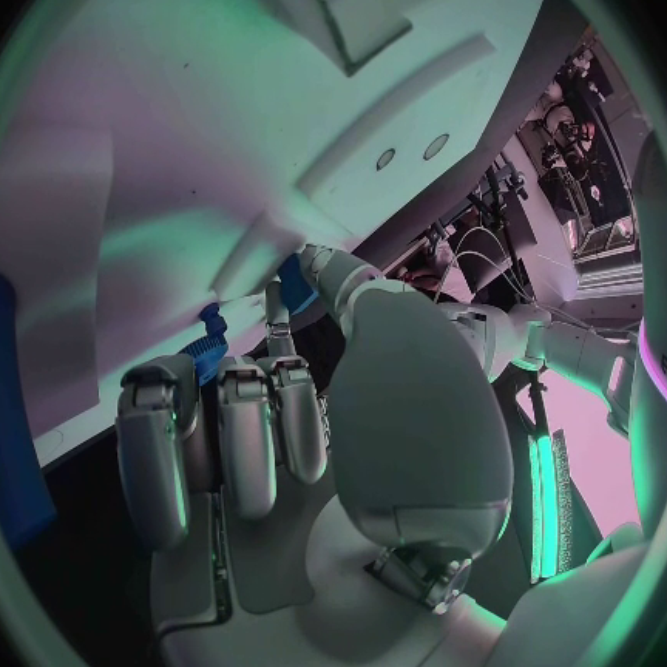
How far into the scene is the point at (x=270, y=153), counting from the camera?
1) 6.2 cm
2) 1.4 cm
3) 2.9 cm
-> 1
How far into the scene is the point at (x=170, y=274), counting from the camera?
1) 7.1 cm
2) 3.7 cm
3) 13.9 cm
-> 1
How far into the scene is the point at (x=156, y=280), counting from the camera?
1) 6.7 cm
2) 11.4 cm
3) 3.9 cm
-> 1
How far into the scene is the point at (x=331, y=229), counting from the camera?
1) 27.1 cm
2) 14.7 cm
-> 2
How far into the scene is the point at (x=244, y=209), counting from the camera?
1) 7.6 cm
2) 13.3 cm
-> 1
